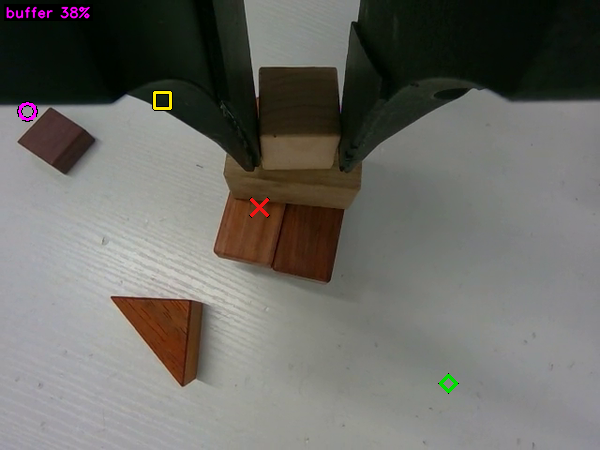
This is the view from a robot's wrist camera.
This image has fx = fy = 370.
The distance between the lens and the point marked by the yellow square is 8 centimeters.
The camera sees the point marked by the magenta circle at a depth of 24 centimeters.
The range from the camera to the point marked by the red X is 18 centimeters.
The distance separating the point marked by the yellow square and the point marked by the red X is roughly 11 centimeters.
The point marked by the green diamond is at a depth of 21 centimeters.
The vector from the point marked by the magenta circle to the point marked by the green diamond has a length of 31 centimeters.
